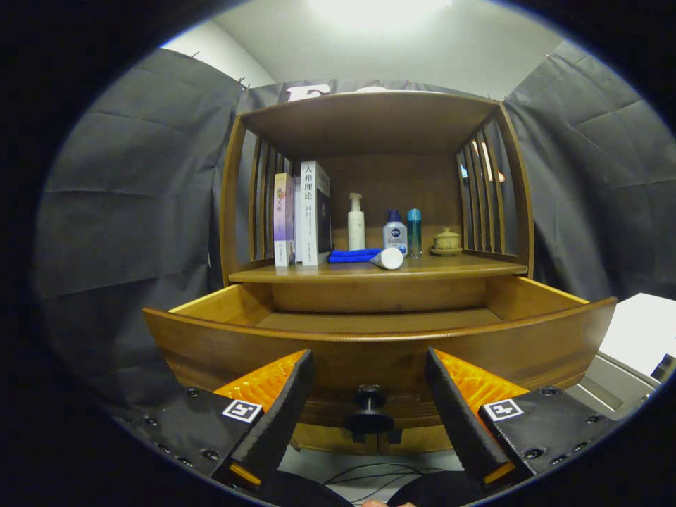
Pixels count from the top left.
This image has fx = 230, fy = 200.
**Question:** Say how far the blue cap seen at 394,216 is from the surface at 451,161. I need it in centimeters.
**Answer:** roughly 33 centimetres

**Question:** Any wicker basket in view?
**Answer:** no

